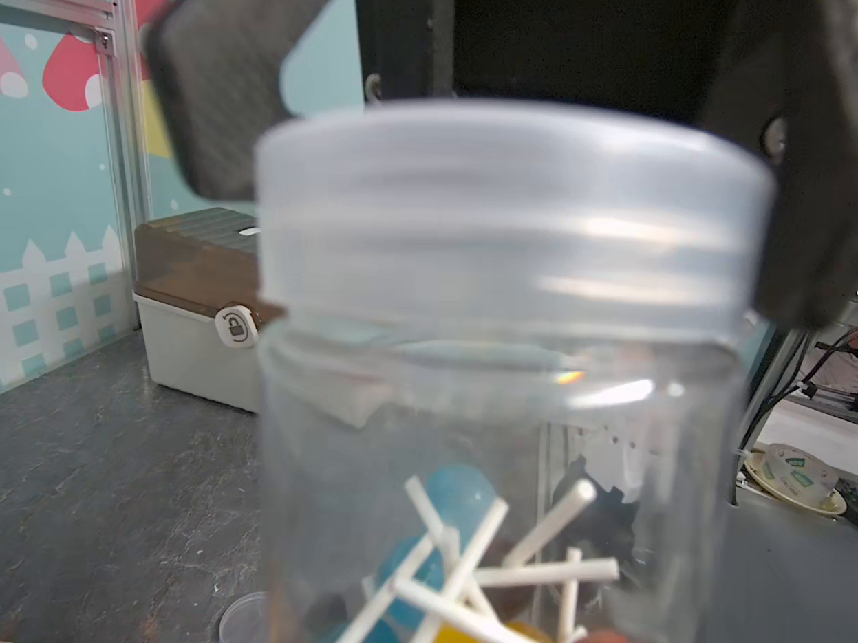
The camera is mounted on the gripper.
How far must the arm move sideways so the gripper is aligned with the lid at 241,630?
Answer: 195 mm to the left.
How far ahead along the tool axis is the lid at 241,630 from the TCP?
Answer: It's 197 mm.
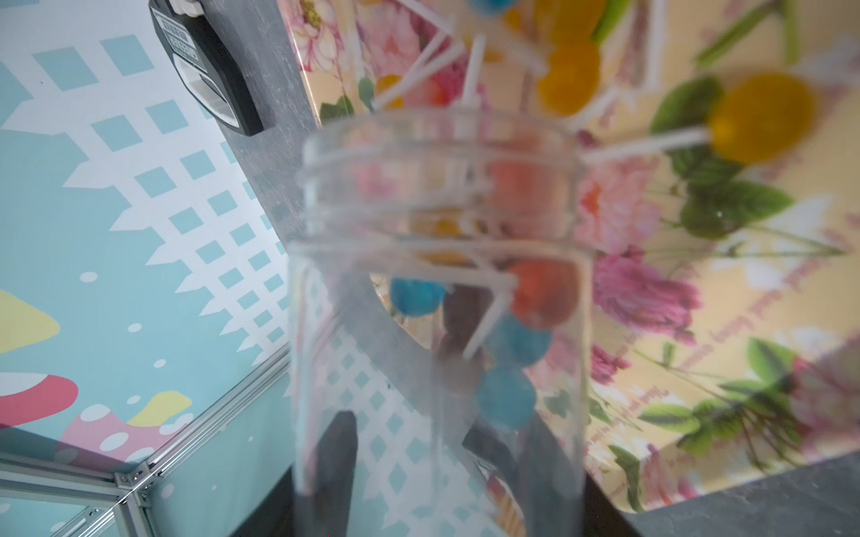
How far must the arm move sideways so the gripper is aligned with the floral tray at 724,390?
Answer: 97 mm to the right.
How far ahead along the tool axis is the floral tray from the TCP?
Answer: It's 9 mm.
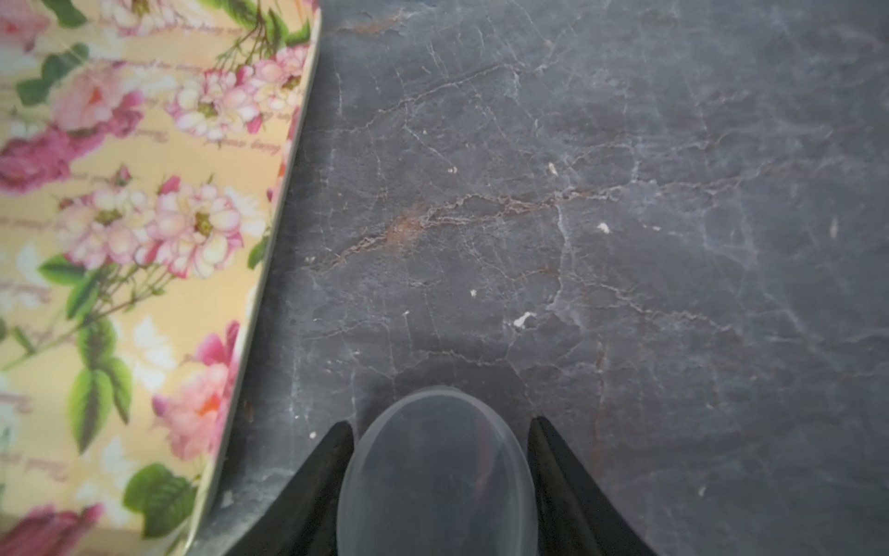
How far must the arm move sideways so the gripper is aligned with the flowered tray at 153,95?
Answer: 127 mm to the left.
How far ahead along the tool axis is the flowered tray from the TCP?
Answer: It's 91 mm.
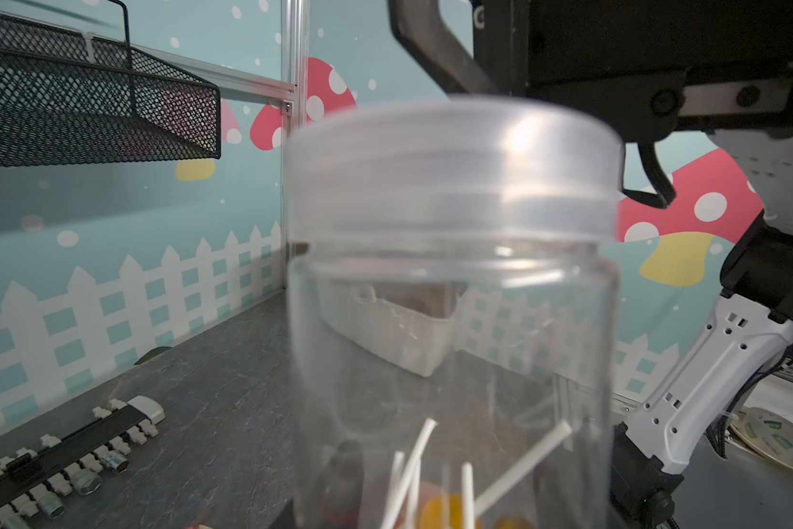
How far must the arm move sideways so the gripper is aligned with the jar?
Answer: 2 mm to the right.
